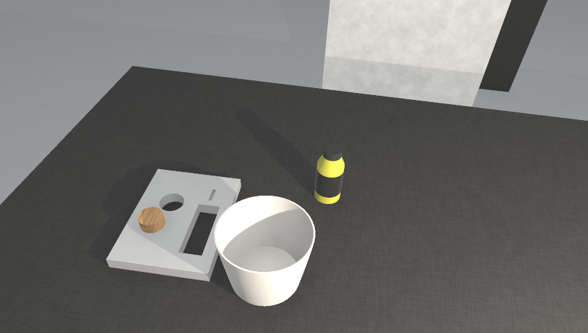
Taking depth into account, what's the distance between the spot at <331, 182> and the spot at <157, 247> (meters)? 0.280 metres
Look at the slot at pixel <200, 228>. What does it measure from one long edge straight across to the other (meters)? 0.034 metres
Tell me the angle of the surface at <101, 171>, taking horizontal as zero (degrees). 0°
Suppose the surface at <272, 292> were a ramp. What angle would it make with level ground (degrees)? 81°
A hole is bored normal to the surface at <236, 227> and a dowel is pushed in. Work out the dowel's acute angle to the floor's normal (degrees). 81°
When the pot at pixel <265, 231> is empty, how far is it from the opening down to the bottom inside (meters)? 0.090 metres
